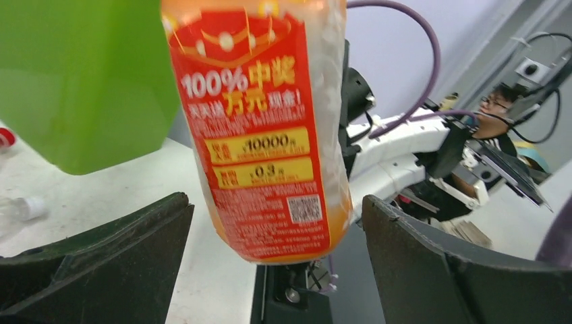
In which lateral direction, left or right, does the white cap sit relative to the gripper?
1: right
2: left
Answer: 2: left
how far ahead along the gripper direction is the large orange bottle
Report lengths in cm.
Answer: 0.8 cm.
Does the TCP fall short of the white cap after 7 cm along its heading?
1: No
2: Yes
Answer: 2: Yes
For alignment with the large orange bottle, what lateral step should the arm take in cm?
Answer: 0.4 cm to the left.
